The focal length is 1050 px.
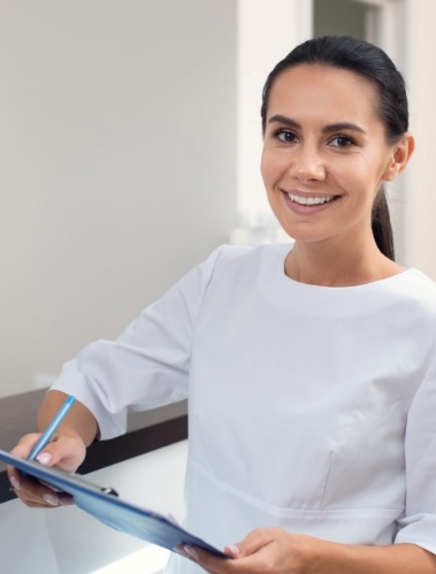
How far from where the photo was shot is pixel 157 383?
1.48 metres

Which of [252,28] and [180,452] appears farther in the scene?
[252,28]

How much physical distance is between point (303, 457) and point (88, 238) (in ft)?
6.88

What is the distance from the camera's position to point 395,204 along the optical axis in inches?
146

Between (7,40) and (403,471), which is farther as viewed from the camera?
(7,40)

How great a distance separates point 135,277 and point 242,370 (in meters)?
1.83

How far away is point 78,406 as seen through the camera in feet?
4.72

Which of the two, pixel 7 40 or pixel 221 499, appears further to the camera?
pixel 7 40

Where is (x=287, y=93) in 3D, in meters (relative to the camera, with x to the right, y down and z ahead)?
(0.08, -0.23, 1.23)

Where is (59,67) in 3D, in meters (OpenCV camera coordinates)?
(-0.49, -0.67, 3.22)

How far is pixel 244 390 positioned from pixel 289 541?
0.82ft

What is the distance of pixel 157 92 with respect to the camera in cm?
299

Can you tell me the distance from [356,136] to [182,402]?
106cm

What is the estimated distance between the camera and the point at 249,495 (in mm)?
1244

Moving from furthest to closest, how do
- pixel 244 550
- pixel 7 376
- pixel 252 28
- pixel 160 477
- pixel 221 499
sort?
pixel 7 376, pixel 252 28, pixel 160 477, pixel 221 499, pixel 244 550

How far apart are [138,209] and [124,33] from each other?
51 centimetres

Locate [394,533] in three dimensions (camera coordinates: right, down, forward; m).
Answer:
(0.21, 0.29, 1.24)

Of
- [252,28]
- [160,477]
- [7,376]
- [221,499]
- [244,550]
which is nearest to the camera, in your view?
[244,550]

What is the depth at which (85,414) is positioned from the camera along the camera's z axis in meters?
1.44

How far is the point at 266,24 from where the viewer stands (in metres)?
2.94

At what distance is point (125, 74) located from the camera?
3.06 m

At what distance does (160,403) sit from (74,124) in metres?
1.82

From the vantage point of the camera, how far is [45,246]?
10.9 ft
